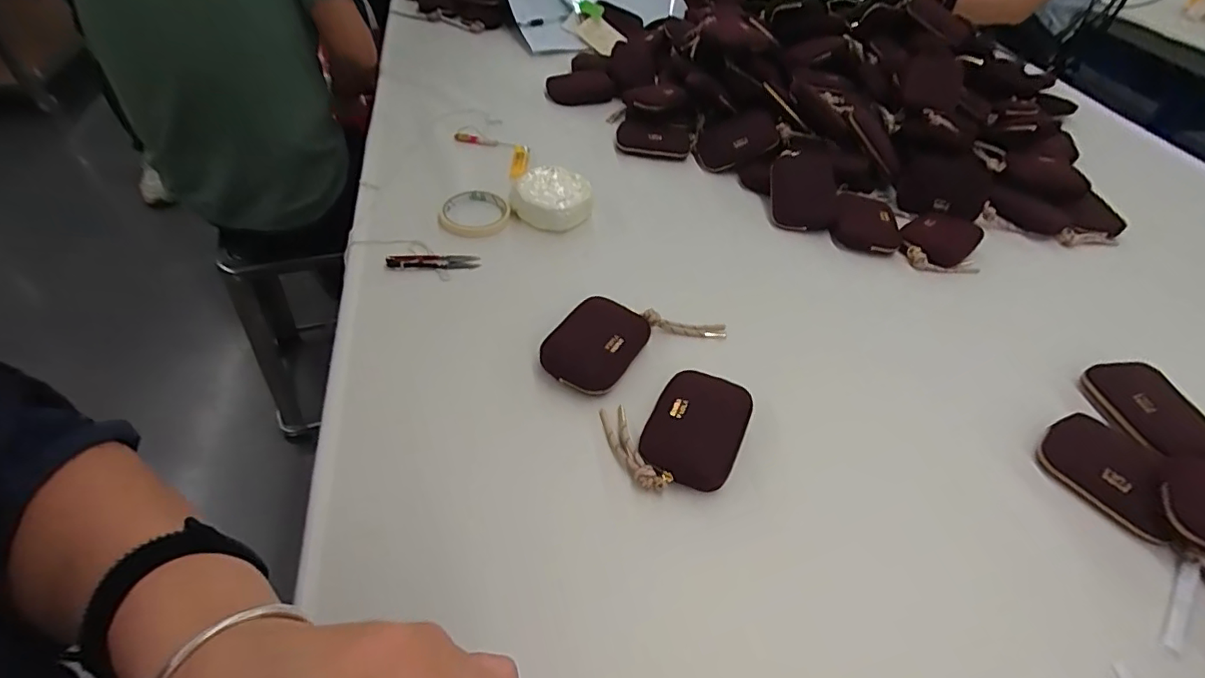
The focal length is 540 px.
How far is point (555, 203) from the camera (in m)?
0.704
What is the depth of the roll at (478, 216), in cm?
71.3
